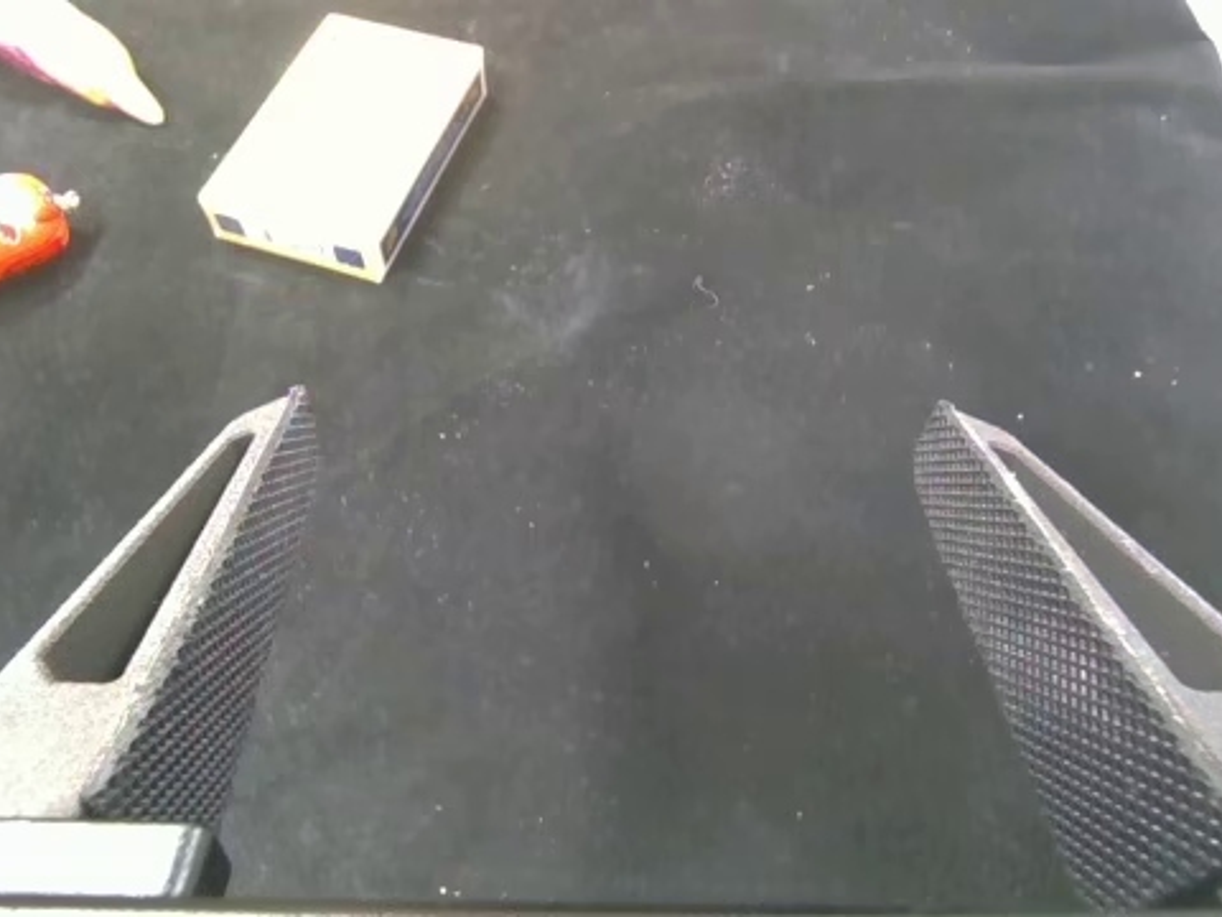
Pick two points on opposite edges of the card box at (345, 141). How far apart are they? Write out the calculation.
Real span ≈ 6.4 cm
Edges: (267, 97), (433, 190)
Span in pixels = √((433 - 267)² + (190 - 97)²) = 190 px
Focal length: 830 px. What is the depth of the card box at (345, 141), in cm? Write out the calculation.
Depth = focal length · real span / span in pixels = 830 · 6.4 / 190 = 28.0 cm
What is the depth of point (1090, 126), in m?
0.283
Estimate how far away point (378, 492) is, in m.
0.229
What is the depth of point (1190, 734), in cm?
7.4
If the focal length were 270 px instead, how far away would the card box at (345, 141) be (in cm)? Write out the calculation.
Depth = focal length · real span / span in pixels = 270 · 6.4 / 190 = 9.1 cm
